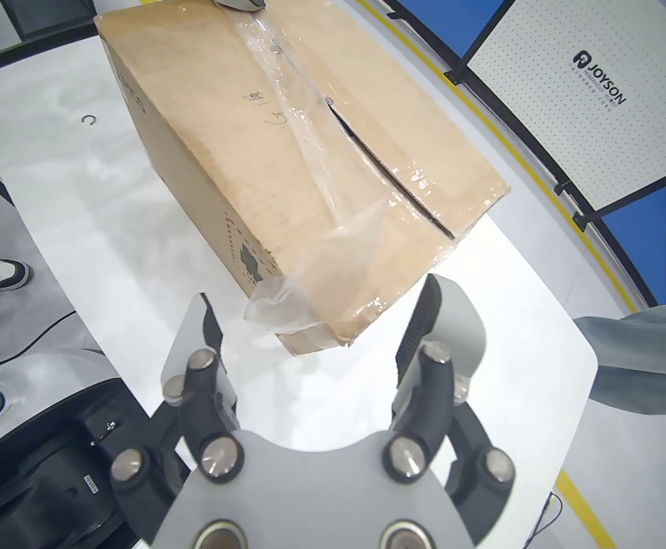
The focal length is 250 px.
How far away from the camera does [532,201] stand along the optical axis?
1647 mm

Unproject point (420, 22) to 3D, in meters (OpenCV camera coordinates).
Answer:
(0.708, -2.012, 1.840)

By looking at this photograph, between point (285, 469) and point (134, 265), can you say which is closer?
point (285, 469)

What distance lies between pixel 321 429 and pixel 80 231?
1.130 feet

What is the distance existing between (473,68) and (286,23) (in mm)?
2354

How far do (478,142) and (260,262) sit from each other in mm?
2032

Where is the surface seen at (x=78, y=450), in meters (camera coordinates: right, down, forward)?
(-0.460, 0.317, 0.417)

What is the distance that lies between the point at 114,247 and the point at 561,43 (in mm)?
2479

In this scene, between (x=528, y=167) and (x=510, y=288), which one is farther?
(x=528, y=167)

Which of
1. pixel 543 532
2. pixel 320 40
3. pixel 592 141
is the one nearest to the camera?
pixel 320 40

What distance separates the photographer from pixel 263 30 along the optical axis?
21.1 centimetres

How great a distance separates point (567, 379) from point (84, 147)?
2.623ft

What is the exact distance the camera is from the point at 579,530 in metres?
1.026

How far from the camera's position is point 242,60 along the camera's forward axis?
19.2 centimetres

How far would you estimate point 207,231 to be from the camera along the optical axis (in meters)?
0.255

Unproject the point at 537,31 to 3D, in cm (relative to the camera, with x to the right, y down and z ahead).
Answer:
(133.1, -158.2, 142.3)

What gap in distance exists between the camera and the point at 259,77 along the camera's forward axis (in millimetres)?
191

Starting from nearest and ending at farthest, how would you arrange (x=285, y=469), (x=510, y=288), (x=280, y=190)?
(x=285, y=469)
(x=280, y=190)
(x=510, y=288)

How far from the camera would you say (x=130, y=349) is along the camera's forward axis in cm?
24.2

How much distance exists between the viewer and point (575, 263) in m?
1.602

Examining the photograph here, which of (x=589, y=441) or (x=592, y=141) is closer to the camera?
(x=589, y=441)

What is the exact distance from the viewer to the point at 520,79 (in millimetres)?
1643

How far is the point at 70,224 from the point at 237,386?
257 millimetres
